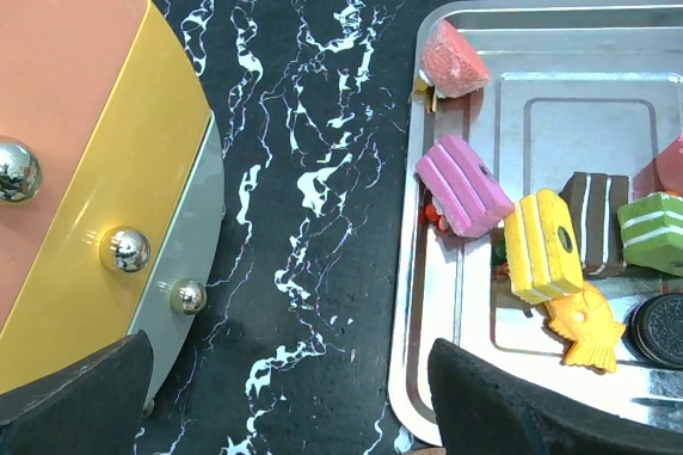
A vertical line starts at the photo's centre and slides sideways. To reach a side edge without ever crossing the pink sweet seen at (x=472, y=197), which way should it slide, right or left?
Answer:
Left
Is it true that the pink sweet is anywhere but the right half of the image?
Answer:
No
